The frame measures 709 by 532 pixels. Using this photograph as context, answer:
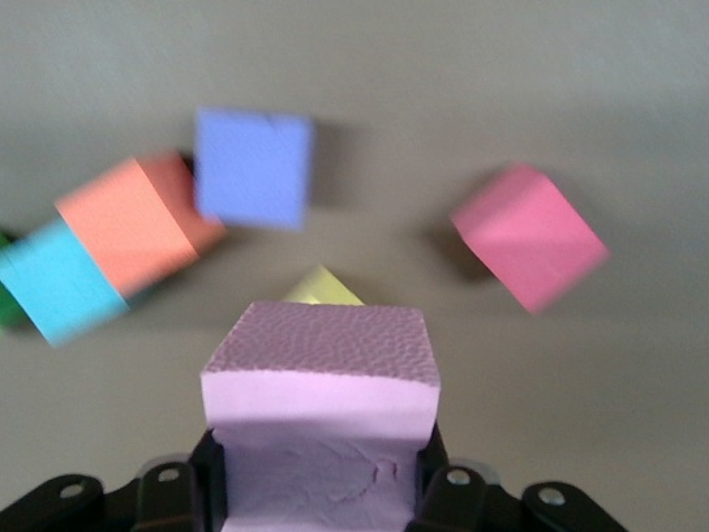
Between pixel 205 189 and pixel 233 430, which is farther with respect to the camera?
pixel 205 189

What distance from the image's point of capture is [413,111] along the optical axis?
0.329 meters

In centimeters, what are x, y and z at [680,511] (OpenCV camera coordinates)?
(27.8, 20.9, 42.9)

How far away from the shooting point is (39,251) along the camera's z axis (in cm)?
30.5

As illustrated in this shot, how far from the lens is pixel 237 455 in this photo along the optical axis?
0.134m

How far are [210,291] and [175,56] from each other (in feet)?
0.532

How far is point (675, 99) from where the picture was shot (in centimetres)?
32.2

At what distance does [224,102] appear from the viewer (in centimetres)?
33.0

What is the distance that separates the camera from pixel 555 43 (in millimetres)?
313

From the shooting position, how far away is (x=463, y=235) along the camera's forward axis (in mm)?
310

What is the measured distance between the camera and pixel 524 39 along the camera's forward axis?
31.3cm

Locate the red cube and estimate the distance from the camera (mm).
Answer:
[531, 237], 293 mm

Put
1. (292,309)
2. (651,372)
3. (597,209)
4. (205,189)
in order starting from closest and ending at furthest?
(292,309) → (205,189) → (597,209) → (651,372)

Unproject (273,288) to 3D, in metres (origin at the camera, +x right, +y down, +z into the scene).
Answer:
(-0.060, 0.017, 0.372)

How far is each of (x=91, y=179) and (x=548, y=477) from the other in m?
0.423

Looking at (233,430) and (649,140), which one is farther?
(649,140)

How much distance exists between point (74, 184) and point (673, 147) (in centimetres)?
40.9

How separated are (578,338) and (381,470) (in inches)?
11.57
